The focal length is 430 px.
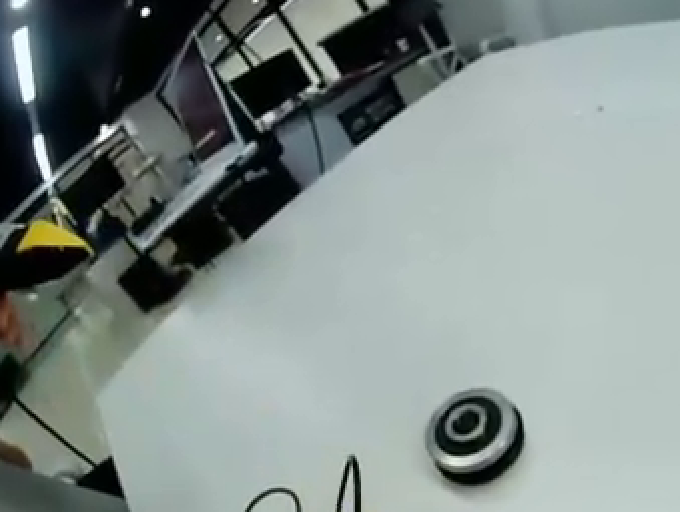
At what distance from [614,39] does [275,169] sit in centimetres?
75.7

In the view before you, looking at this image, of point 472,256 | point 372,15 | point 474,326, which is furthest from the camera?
point 372,15

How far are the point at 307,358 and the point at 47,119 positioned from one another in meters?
5.00

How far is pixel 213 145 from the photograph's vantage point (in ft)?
2.70

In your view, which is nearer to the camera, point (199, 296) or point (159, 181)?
point (199, 296)

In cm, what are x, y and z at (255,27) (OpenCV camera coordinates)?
(-94.5, -257.7, 418.7)

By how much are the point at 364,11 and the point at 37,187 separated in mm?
4494

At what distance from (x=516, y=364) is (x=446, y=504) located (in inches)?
3.21

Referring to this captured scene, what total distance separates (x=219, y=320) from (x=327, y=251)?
0.15 metres

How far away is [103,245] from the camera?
11.536 ft

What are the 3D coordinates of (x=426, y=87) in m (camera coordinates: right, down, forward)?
(0.494, -1.008, 2.336)

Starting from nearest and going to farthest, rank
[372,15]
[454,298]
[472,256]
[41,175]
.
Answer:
[454,298] < [472,256] < [372,15] < [41,175]

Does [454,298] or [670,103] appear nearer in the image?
[454,298]

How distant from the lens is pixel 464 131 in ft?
1.80

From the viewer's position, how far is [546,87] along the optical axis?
547 millimetres

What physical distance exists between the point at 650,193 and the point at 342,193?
41.8cm

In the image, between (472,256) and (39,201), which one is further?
(39,201)

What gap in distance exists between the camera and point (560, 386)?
0.17 m

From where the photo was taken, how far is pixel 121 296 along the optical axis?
11.642ft

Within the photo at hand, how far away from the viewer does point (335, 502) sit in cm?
18.7

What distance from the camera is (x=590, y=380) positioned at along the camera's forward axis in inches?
6.51

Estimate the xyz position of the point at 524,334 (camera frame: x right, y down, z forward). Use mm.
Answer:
(101, 41, 213)

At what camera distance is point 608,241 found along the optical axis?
0.757ft
